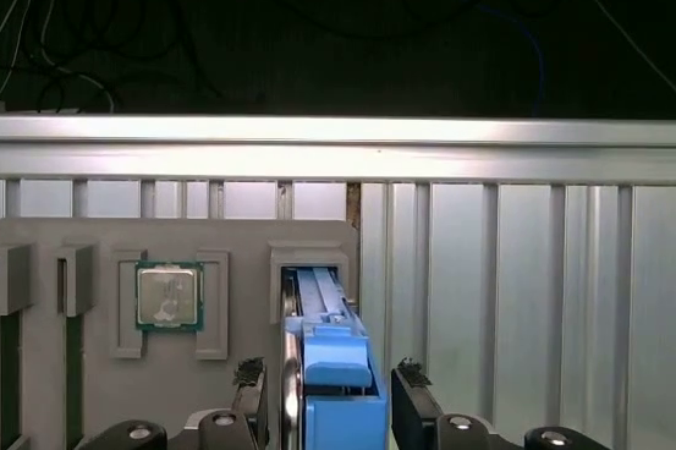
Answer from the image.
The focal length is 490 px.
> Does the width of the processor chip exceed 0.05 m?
no
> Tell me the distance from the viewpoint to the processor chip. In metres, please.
0.261 m
